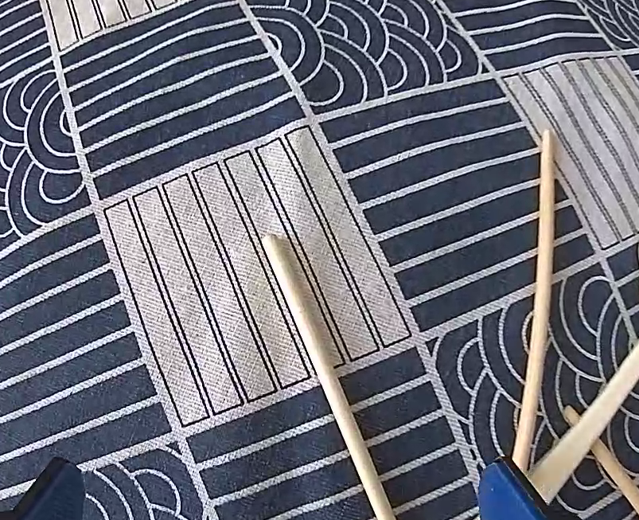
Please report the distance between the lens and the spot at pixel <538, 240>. around 5.8 inches
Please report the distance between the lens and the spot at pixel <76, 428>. around 4.9 inches
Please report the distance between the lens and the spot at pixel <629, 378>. around 5.0 inches
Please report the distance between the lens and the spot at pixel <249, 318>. around 5.4 inches
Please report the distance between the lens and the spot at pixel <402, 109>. around 6.2 inches
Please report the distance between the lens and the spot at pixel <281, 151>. around 5.9 inches
